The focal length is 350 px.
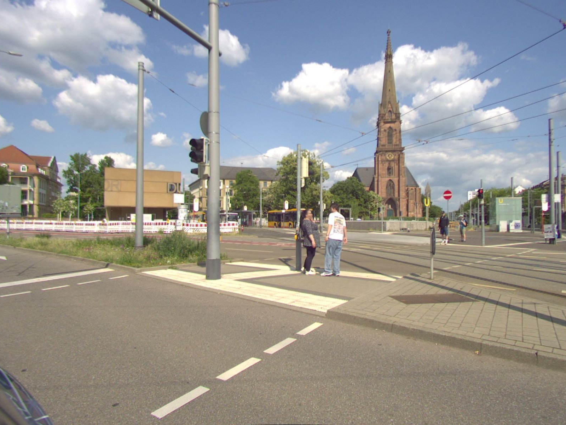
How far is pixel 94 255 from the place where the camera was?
11924 millimetres

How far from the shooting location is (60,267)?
10.6m

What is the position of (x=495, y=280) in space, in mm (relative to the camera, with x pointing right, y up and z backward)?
(4887, -1515, -8008)

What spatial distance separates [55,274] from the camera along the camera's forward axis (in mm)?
9263

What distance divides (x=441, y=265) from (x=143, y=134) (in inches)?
453

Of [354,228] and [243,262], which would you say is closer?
[243,262]

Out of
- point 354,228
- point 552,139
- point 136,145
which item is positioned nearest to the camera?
point 136,145

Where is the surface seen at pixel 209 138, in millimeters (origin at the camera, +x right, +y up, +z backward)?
(-1691, 1654, -8175)

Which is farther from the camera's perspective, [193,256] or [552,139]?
[552,139]

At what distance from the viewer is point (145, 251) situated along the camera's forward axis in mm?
12449

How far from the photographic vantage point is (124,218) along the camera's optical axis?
48.3 meters

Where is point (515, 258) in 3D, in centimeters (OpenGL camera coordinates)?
(875, -167, -1307)

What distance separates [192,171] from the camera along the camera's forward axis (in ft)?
27.2

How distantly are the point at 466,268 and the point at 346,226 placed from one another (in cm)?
399

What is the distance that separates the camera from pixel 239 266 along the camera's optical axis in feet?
35.8

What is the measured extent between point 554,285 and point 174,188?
45.2m

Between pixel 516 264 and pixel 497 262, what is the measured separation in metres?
0.75

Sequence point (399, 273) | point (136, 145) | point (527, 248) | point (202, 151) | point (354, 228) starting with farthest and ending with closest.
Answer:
1. point (354, 228)
2. point (527, 248)
3. point (136, 145)
4. point (399, 273)
5. point (202, 151)

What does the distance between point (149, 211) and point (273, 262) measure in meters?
41.7

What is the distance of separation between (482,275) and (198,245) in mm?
8777

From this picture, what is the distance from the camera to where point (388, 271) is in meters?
9.66

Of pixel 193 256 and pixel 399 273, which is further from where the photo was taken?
pixel 193 256

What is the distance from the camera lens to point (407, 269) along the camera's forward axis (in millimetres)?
10085
